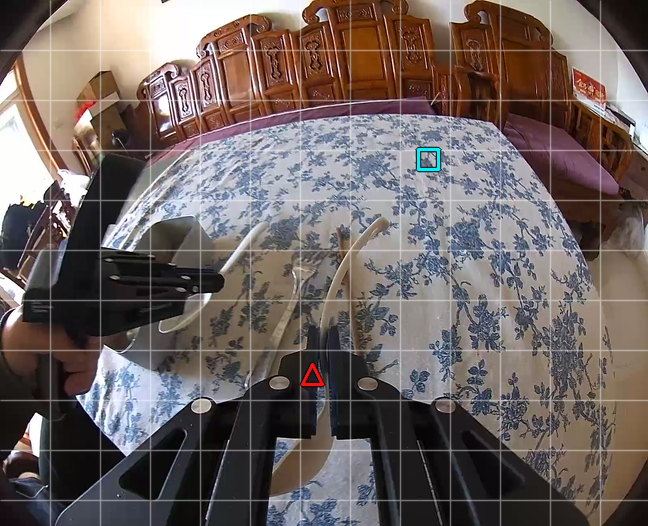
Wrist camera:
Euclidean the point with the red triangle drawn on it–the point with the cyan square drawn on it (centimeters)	41
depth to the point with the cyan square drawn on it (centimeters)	37
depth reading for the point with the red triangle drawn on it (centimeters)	9
